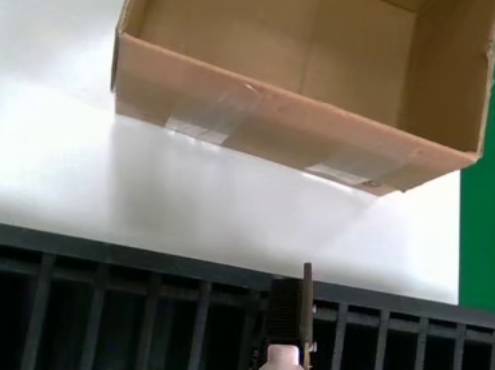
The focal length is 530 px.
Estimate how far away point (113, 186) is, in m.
0.52
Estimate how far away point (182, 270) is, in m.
0.39
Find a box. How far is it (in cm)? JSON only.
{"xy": [328, 55], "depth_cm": 58.5}
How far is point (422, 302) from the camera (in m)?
0.43
